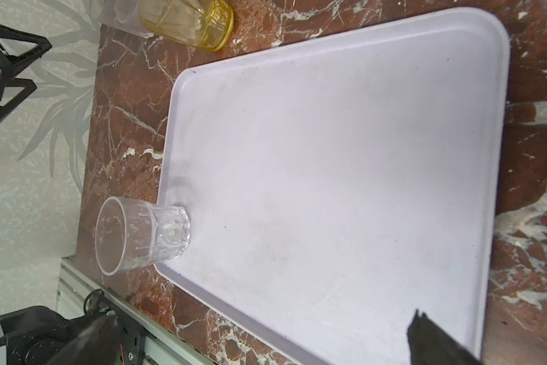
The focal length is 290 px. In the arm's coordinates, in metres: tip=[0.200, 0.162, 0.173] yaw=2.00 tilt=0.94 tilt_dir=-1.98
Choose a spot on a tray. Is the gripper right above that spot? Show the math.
Tray: pixel (329, 168)
Going straight down, the gripper lands at: (406, 266)
Offset right in the image ≈ -0.058 m
Offset up in the image ≈ 0.074 m
Image right, in the arm's axes = (cos(yaw), sin(yaw)) = (cos(2.00), sin(2.00)) = (-0.416, 0.909)
Image up, in the arm's axes = (-sin(yaw), cos(yaw)) = (-0.909, -0.416)
Move = offset right · image right + offset up · image up = -0.058 · (-0.416, 0.909) + 0.074 · (-0.909, -0.416) = (-0.043, -0.084) m
Target = tip + move = (0.200, 0.162) + (-0.043, -0.084) = (0.157, 0.078) m
Distance to move = √((-0.043)² + (-0.084)²) = 0.094 m
Lined up (within 0.02 m)? 0.094 ≥ 0.02, so no
